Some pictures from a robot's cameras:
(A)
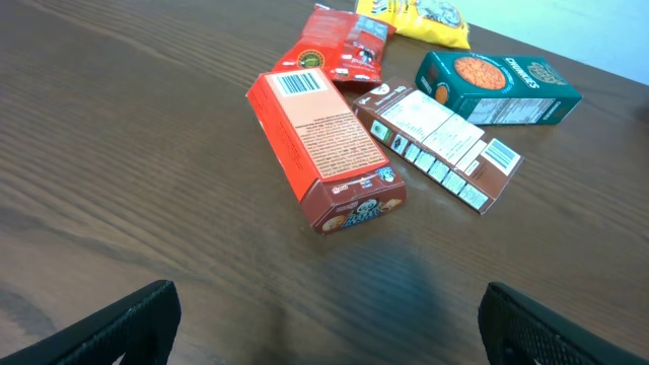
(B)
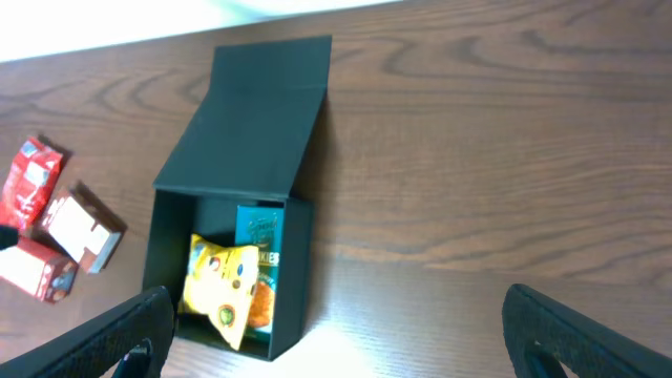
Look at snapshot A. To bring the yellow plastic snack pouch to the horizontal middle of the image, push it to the left.
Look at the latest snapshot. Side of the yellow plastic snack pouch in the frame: left.
